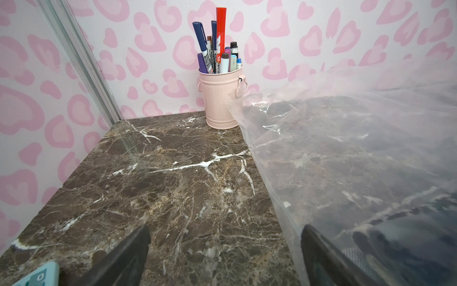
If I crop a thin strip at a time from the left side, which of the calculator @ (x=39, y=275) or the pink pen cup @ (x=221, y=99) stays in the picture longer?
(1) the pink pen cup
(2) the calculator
(1)
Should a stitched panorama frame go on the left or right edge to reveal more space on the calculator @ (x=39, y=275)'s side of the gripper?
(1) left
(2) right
(1)
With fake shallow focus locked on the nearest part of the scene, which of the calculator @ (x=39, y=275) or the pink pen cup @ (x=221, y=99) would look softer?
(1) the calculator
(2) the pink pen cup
(2)
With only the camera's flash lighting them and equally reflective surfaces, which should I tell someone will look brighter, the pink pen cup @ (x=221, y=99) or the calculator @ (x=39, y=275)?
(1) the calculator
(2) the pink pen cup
(1)
